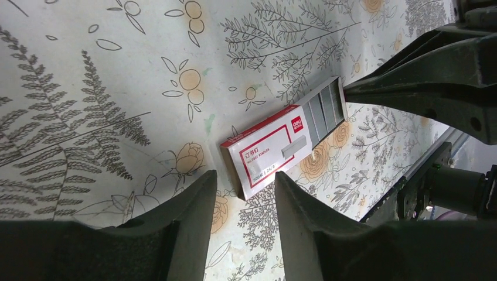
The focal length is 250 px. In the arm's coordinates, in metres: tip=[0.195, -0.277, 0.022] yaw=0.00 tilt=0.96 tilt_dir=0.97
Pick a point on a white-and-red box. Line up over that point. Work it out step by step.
White-and-red box: pixel (271, 146)
Spot straight below the gripper: (241, 173)
Offset right in the picture ≈ 0.025 m
Offset up in the picture ≈ 0.014 m
Picture right, in the arm's axes = (cos(yaw), sin(yaw)) = (cos(0.00), sin(0.00)) = (1.000, 0.000)
Picture up, in the arm's axes = (-sin(yaw), cos(yaw)) = (0.000, 1.000)
Move = offset right × picture right + offset up × picture up = 0.025 × (1.000, 0.000) + 0.014 × (0.000, 1.000) = (0.025, 0.014) m
Goal = tip + move = (0.195, -0.277) + (0.025, 0.014) = (0.220, -0.263) m
Length of the move = √(0.025² + 0.014²) = 0.029 m
Already lined up (within 0.02 m)? 0.029 ≥ 0.02, so no
